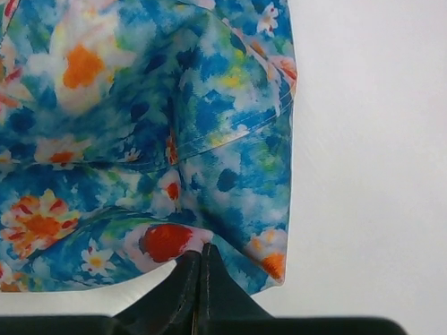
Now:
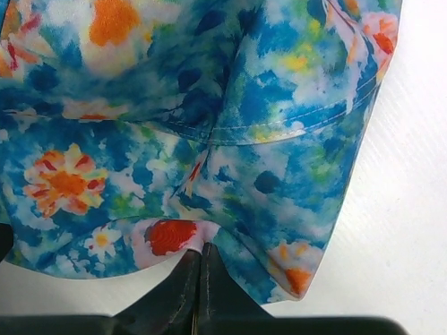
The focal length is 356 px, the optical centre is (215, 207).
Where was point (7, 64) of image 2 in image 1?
out of view
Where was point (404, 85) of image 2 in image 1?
[309, 125]
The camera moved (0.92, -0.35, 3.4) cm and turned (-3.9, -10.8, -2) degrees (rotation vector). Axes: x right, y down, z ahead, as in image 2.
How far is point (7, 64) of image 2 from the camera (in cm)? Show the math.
In image 1: out of view, so can't triangulate
Depth by eye ≈ 11.8 cm
